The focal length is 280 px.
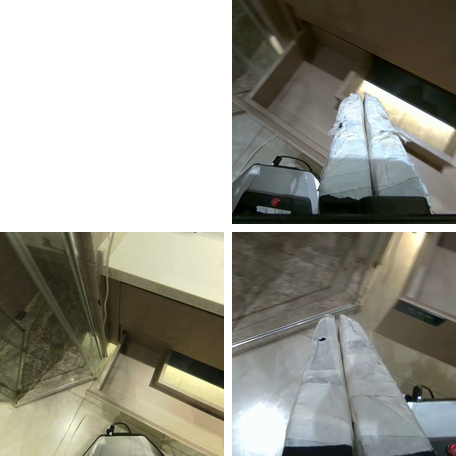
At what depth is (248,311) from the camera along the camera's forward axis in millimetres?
973

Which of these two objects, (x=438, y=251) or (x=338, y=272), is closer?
(x=438, y=251)

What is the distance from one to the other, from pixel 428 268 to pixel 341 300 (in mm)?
319

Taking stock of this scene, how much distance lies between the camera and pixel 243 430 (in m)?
0.896

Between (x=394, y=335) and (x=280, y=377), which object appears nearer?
(x=394, y=335)

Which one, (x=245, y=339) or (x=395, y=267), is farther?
(x=395, y=267)

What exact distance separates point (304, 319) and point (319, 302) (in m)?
0.090

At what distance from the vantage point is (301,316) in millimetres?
983

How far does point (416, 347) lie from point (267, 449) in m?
0.569

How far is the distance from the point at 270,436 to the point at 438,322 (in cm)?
63.4

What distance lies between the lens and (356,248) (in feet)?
3.576

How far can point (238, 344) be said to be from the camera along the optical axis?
36.17 inches

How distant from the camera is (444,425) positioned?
0.742 meters

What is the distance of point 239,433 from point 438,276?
783 mm

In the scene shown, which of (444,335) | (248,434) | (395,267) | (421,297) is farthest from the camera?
(395,267)

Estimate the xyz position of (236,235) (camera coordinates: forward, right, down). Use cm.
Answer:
(103.8, -42.2, -42.2)

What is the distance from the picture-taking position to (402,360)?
3.341 feet

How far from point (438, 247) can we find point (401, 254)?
0.984ft

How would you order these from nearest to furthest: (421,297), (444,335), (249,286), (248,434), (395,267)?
(444,335)
(421,297)
(248,434)
(249,286)
(395,267)

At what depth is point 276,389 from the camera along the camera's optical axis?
3.086ft

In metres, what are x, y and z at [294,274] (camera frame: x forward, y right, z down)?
(1.026, -0.188, -0.257)

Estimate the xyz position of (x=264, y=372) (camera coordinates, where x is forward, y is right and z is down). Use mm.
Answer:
(948, -278, 99)

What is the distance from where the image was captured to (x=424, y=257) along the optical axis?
69.0cm
